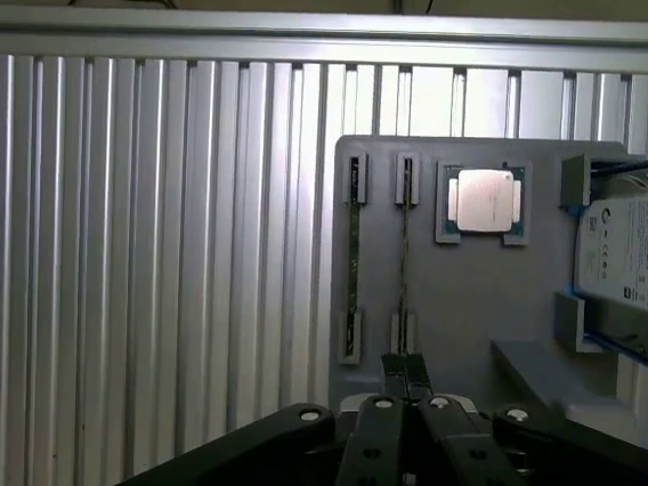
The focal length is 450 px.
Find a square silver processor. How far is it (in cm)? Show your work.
Location: (485, 196)
Edges: (485, 169), (485, 232)
Size in the image = 232 - 169 = 63 px
Actual size ≈ 4.3 cm
Distance from the camera = focal length · actual size / size in the image = 450 · 4.3 / 63 = 30.7 cm
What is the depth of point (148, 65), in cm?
33.7
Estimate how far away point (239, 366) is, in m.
0.34
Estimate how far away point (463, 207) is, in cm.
30.5
